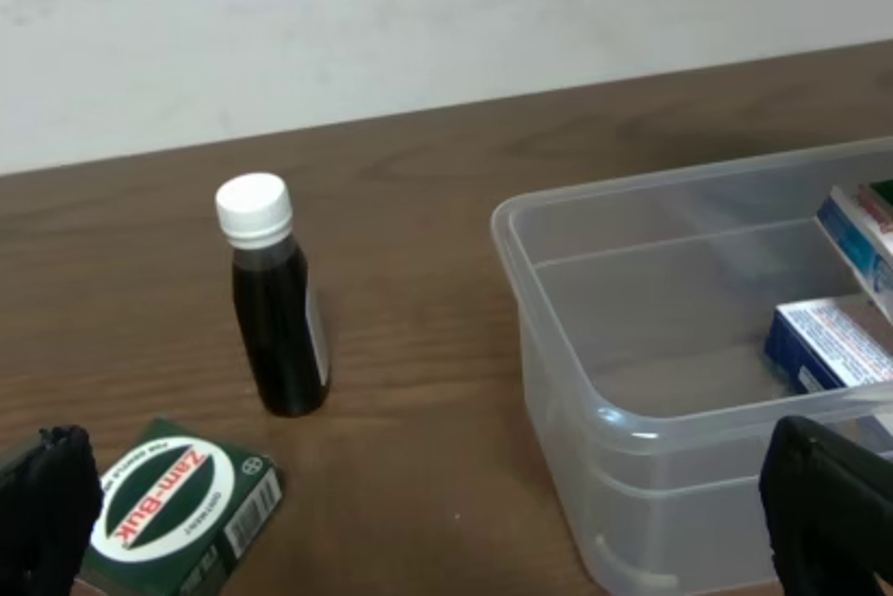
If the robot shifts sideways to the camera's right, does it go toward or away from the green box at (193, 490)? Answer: away from
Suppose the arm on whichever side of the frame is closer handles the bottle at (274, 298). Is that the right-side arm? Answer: no
